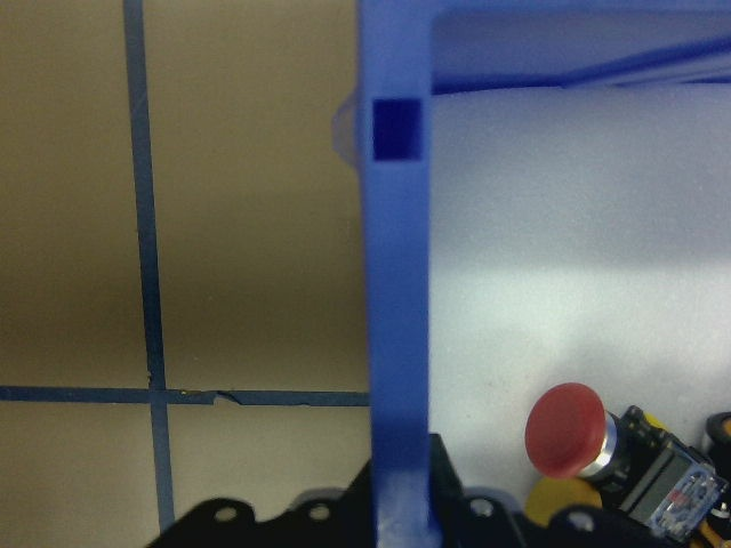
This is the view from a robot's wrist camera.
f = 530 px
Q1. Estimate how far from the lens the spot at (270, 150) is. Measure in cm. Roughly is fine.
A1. It's about 30 centimetres away.

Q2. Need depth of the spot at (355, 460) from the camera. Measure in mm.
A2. I'd estimate 138 millimetres.

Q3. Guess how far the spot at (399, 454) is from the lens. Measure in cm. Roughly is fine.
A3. It's 11 centimetres away.

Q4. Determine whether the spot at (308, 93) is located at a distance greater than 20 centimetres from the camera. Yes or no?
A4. Yes

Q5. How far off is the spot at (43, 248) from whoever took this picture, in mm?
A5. Looks like 305 millimetres.

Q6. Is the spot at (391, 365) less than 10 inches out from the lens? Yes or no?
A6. Yes

